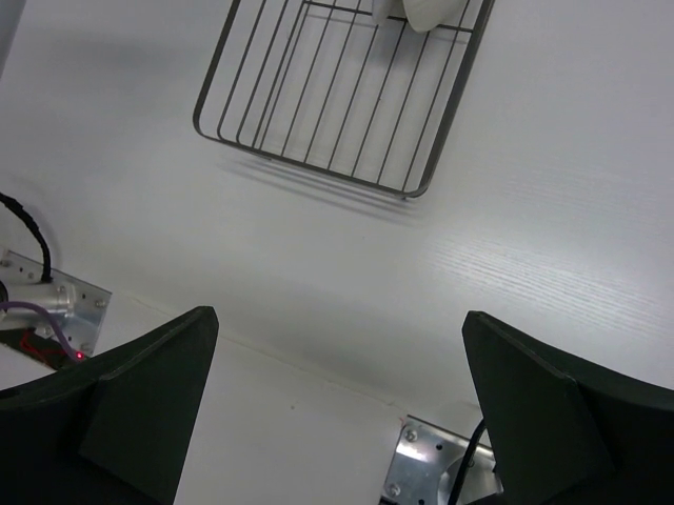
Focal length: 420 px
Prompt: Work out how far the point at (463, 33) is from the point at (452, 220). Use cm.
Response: 21.4 cm

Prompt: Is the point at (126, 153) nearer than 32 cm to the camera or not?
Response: No

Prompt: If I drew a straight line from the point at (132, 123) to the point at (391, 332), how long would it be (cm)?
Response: 45.3 cm

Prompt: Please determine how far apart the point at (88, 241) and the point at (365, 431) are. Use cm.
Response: 45.1 cm

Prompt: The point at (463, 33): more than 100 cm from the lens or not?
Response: No

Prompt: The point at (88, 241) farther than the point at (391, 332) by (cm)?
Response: 11.4 cm

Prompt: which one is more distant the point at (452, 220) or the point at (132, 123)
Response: The point at (132, 123)

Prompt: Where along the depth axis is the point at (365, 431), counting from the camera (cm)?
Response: 45.0 cm

